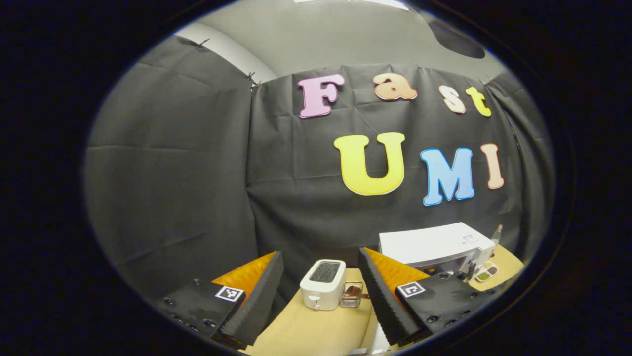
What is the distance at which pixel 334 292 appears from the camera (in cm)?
38.4

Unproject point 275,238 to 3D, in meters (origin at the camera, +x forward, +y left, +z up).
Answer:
(0.817, 0.230, -0.371)

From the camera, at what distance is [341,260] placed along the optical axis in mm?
719

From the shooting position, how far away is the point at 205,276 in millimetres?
442

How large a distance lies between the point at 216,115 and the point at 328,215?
82.6 cm

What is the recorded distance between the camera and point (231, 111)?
2.468 ft

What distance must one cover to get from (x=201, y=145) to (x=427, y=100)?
123.3 centimetres

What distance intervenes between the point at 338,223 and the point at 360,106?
72.1 centimetres

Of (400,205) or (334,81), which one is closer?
(400,205)

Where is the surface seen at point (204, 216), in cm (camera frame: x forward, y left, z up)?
(55.1, 48.8, -18.0)

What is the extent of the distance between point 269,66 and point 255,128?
2.13 meters

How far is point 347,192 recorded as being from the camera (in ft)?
2.33

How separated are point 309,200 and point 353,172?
0.26 metres

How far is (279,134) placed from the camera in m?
0.85

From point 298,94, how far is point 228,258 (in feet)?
3.77

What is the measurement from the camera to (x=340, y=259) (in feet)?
2.37

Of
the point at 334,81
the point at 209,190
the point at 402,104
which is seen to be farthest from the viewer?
the point at 334,81

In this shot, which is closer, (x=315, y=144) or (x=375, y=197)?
(x=375, y=197)

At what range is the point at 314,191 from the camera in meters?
0.74

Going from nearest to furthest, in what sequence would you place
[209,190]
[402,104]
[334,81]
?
[209,190], [402,104], [334,81]

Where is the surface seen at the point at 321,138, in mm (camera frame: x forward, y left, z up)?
(792, -27, 249)

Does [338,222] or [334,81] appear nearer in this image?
[338,222]

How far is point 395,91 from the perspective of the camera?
0.71 meters
